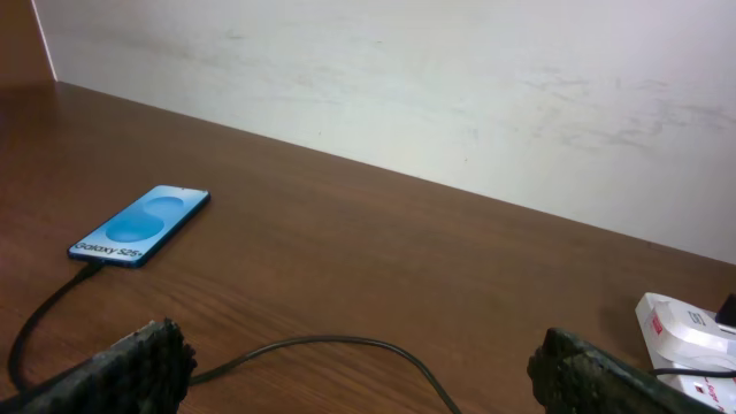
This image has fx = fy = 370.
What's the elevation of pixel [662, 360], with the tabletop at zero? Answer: 1.8cm
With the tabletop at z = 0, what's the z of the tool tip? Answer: 17.9cm
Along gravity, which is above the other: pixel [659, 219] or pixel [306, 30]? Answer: pixel [306, 30]
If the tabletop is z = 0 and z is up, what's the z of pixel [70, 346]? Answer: 0.0cm
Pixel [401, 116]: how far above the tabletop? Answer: 9.8cm
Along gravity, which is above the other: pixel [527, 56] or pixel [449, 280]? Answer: pixel [527, 56]
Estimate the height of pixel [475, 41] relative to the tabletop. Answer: 22.7cm
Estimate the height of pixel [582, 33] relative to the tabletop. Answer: 25.8cm
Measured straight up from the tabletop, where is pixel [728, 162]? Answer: 13.4cm
